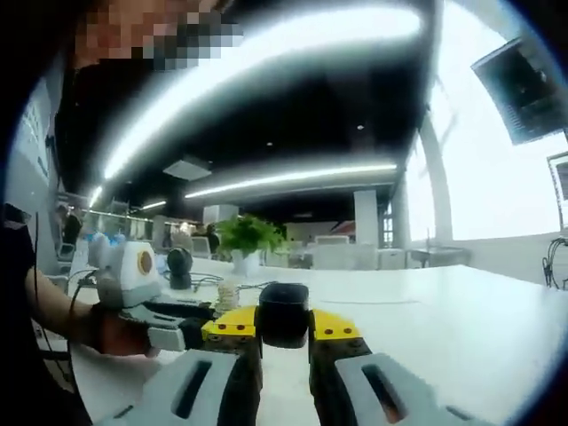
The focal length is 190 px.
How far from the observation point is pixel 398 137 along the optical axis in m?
2.748

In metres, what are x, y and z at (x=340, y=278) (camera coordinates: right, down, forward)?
(0.229, 0.281, 0.850)

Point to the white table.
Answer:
[461, 319]

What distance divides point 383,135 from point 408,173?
1221mm

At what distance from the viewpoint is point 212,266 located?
3.567 ft

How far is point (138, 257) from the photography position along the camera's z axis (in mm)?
144

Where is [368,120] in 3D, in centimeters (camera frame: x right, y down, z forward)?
(117.9, -153.3, 244.2)

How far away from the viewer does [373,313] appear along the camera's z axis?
37.9cm

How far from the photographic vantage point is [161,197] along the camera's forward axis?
4670 millimetres

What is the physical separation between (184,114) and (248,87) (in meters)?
1.085

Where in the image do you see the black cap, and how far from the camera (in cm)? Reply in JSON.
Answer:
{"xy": [282, 314], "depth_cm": 9.7}

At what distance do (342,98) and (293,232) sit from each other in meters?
3.831

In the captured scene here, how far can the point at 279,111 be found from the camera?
7.699 ft

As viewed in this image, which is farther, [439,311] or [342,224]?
[342,224]

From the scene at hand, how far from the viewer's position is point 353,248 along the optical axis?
138.0 centimetres

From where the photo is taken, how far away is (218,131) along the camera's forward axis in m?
2.674

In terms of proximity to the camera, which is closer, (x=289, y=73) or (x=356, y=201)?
(x=289, y=73)

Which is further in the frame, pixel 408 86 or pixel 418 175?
pixel 418 175

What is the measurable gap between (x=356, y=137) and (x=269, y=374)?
11.010 feet
